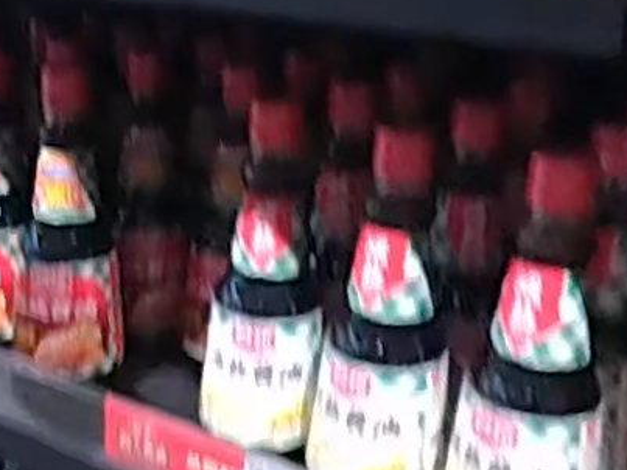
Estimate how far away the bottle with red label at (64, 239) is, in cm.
63.1
